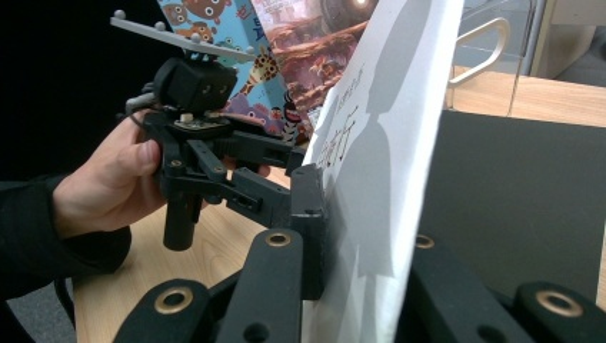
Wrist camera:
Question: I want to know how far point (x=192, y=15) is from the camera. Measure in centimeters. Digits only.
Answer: 35.3

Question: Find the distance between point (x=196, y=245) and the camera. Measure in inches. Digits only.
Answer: 12.6

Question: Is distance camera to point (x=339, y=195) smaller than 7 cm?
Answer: no

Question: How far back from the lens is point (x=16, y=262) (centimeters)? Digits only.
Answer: 23.8

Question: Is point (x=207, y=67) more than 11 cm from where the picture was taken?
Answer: yes

